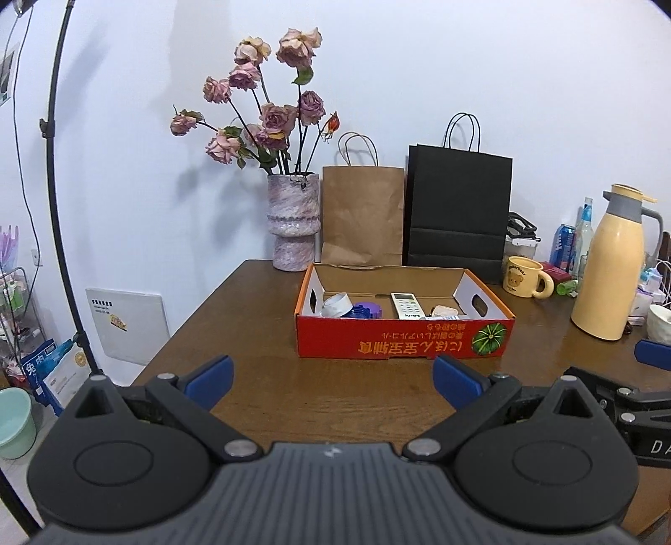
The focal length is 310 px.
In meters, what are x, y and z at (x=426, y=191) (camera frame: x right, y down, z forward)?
(0.215, -0.204, 0.683)

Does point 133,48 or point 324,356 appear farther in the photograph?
point 133,48

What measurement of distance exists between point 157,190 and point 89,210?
354 millimetres

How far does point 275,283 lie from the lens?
0.70m

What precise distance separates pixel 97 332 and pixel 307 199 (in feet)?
3.60

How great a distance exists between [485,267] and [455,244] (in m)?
0.10

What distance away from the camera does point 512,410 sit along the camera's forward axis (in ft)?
0.26

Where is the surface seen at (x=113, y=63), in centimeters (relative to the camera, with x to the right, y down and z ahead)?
(-75.2, -73.8, 66.7)

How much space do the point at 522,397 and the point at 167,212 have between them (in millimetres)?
998

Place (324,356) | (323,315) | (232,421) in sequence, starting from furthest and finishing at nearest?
(323,315), (324,356), (232,421)

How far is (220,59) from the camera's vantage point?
679 millimetres

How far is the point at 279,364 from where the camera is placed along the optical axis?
42.7cm

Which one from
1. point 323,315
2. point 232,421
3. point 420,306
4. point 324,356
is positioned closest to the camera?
point 232,421

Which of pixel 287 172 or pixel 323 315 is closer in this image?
pixel 323 315

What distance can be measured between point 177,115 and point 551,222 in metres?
1.06

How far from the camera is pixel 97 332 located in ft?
3.46

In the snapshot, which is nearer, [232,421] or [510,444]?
[510,444]

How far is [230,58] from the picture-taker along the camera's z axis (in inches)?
26.70

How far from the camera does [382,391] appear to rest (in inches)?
14.86

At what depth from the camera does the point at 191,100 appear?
72.7cm

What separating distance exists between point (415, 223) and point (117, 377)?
54.85 inches

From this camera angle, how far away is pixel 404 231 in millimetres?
761

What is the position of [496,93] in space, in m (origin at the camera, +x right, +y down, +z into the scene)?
(0.445, -0.510, 0.661)
